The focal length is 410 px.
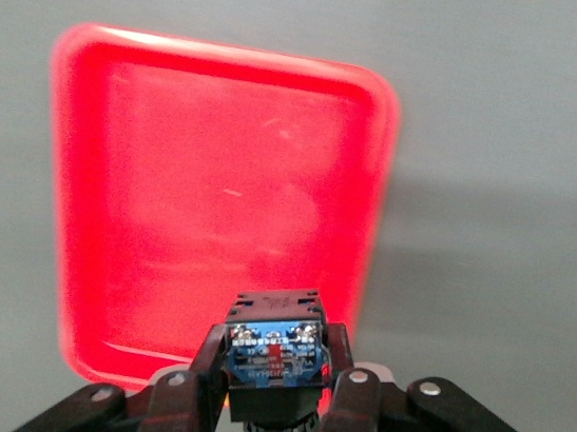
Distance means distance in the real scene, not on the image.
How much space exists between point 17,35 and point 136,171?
0.142m

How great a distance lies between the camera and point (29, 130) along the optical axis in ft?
1.190

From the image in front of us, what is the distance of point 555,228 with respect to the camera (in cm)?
34.9

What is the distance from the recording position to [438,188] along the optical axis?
347mm

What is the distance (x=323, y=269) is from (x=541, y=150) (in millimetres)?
212

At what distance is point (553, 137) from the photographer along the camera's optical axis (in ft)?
1.068

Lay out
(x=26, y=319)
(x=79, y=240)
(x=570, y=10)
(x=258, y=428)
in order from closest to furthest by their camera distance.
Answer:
(x=258, y=428)
(x=570, y=10)
(x=79, y=240)
(x=26, y=319)

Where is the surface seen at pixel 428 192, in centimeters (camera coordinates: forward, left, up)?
(34.9, -12.2, 2.1)

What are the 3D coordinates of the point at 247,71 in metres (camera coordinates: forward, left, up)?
(0.320, 0.032, 0.114)

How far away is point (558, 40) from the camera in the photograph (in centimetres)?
30.3

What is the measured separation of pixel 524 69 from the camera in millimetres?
311

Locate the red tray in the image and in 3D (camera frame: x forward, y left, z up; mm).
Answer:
(207, 195), at (365, 72, 18)

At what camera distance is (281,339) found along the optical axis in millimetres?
134

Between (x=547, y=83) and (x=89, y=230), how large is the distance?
0.407 m

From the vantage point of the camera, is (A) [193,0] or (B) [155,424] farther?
(A) [193,0]

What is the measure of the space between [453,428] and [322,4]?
303 millimetres

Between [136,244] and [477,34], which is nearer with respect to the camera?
[477,34]

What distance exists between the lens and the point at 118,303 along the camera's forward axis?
0.408 meters
